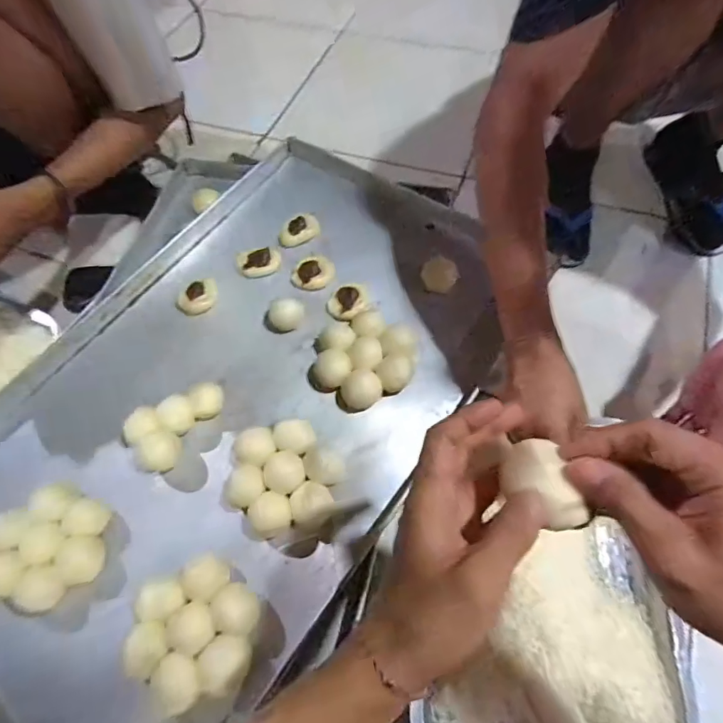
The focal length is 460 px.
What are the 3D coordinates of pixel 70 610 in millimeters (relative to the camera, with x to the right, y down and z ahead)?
(-280, 240, 444)

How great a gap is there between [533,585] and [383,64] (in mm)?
1058

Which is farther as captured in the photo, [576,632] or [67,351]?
[67,351]

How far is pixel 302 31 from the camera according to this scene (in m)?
1.052

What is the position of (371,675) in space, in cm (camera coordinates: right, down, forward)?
(0.5, 15.2, 22.3)

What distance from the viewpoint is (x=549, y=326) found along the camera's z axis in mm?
441

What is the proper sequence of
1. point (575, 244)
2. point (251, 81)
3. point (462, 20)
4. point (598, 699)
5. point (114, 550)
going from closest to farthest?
point (598, 699)
point (114, 550)
point (575, 244)
point (462, 20)
point (251, 81)

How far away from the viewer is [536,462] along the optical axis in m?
0.255

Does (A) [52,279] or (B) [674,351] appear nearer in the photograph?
(B) [674,351]

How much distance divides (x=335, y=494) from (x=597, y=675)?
285 mm

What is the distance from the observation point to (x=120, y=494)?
48.4 cm

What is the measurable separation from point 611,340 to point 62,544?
2.332 ft

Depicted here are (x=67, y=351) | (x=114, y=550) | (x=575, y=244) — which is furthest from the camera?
(x=575, y=244)

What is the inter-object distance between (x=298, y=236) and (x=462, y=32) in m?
0.658

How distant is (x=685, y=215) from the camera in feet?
2.426

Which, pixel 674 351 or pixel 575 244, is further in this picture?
pixel 575 244

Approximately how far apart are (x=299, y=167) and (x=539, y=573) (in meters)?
0.625

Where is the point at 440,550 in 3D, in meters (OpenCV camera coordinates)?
(0.040, 0.097, 0.237)

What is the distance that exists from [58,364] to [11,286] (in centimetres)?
25.1

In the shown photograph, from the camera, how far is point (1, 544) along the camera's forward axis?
440 millimetres

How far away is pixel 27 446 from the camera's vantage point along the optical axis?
53.2cm

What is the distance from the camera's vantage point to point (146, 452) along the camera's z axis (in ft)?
1.642

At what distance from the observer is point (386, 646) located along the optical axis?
227mm
